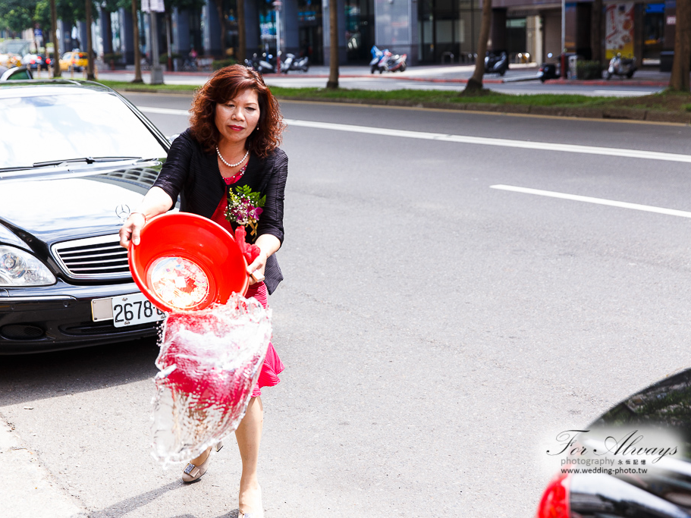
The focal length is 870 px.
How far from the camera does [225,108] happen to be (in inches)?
119

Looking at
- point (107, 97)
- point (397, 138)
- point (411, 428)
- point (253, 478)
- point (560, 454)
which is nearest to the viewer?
point (560, 454)

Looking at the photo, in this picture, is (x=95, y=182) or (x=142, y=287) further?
(x=95, y=182)

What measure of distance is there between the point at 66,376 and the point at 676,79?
14541 mm

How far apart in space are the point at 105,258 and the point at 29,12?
7568 centimetres

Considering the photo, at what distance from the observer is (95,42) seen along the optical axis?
7835cm

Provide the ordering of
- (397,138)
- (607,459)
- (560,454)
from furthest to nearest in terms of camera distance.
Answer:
(397,138), (560,454), (607,459)

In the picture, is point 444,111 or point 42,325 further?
point 444,111

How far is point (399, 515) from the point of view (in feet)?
10.3

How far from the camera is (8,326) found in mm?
4302

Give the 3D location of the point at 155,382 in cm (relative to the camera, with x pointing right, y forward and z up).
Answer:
(-60, 271, -39)

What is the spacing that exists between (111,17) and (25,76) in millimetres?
62952

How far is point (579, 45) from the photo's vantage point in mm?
35490

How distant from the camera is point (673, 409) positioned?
1964mm

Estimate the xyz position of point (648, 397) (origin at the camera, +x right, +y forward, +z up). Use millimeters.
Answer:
(715, 2054, -327)

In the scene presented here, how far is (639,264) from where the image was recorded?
636cm

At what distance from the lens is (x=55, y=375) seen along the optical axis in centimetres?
466

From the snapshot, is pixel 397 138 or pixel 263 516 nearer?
pixel 263 516

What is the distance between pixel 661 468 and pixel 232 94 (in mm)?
1919

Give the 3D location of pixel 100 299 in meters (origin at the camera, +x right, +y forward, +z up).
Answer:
(-1.24, 4.36, -0.20)

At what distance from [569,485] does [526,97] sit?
17.8 m

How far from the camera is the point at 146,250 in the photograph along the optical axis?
9.02 ft

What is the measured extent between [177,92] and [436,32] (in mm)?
22227
